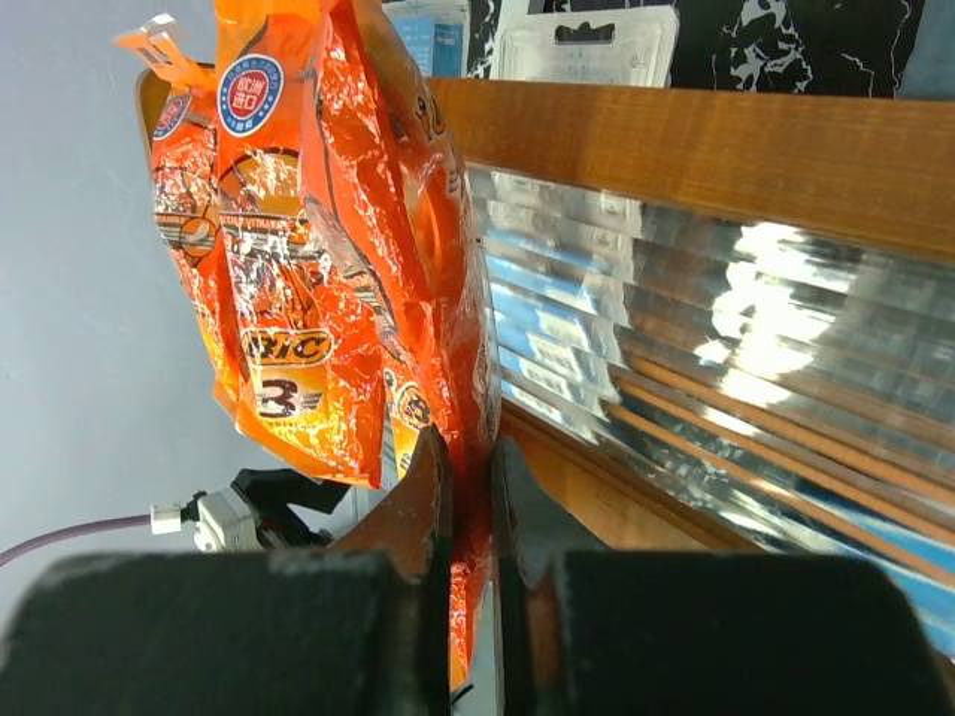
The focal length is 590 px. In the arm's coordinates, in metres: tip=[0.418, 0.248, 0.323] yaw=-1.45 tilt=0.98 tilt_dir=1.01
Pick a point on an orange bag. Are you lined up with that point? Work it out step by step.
Orange bag: at (382, 170)
Going straight down, the gripper lands at: (516, 425)
Error right in the picture ≈ 0.014 m (measured parallel to the ground, though from here the point appears left of the landing spot)
Error up in the picture ≈ 0.066 m
Picture right, in the arm's axes = (cos(yaw), sin(yaw)) = (cos(-1.45), sin(-1.45)) = (0.121, -0.993)
Picture up, in the arm's axes = (-sin(yaw), cos(yaw)) = (0.993, 0.121)
Move = error right × picture right + error up × picture up = 0.014 × (0.121, -0.993) + 0.066 × (0.993, 0.121) = (0.067, -0.006) m
New position = tip + move = (0.418, 0.248) + (0.067, -0.006) = (0.485, 0.242) m
Distance to move = √(0.067² + (-0.006)²) = 0.067 m
Lined up (within 0.02 m)? 0.067 ≥ 0.02, so no
